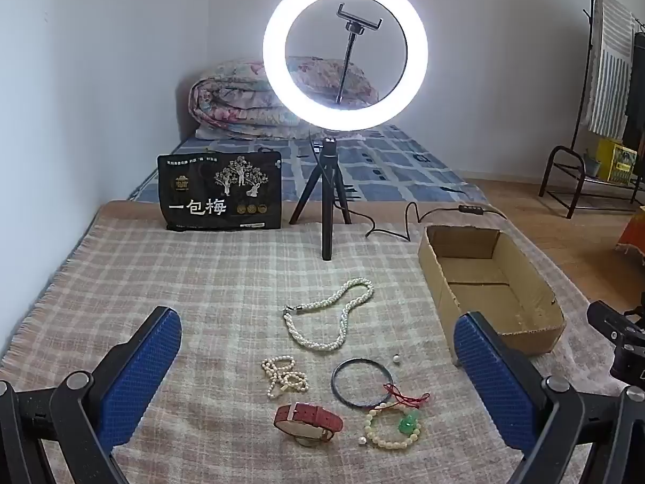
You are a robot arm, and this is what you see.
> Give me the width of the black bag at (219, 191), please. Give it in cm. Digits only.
15
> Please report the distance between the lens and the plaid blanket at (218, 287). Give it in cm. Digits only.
47
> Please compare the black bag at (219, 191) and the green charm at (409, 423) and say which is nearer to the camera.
green charm
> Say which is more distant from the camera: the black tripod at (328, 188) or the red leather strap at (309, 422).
black tripod
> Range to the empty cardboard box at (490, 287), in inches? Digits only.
19
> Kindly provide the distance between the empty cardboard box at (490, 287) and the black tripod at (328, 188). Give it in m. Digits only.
0.33
